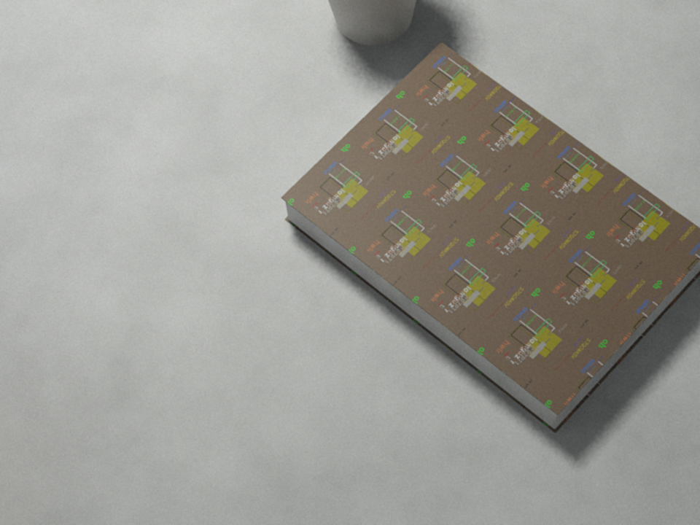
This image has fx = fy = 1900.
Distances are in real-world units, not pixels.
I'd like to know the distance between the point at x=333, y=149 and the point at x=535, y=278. about 0.17 m
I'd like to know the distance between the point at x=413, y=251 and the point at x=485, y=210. about 0.06 m
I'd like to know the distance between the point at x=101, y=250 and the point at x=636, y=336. about 0.37 m
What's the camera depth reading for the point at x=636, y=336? about 1.26 m
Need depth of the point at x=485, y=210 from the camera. about 1.28 m
